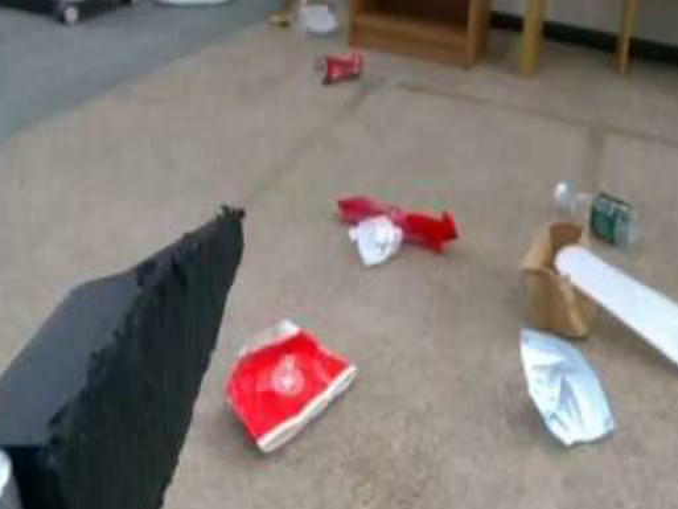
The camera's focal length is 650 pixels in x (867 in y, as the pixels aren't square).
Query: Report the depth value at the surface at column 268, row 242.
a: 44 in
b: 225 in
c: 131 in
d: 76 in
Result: a
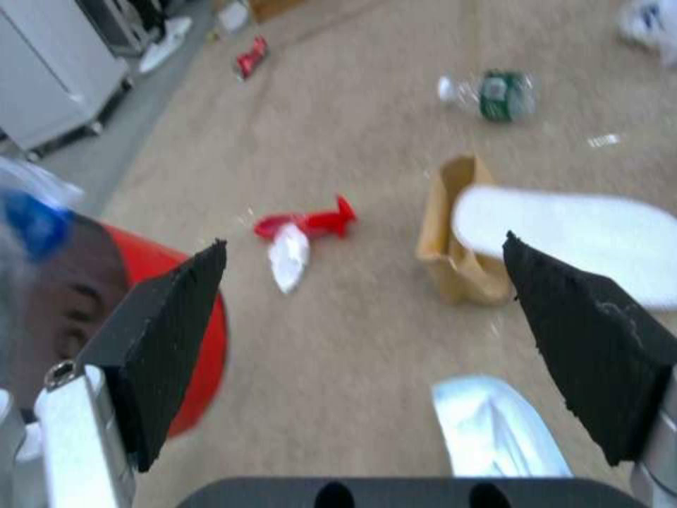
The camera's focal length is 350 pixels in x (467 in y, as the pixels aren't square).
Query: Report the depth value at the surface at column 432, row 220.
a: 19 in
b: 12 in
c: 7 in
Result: a
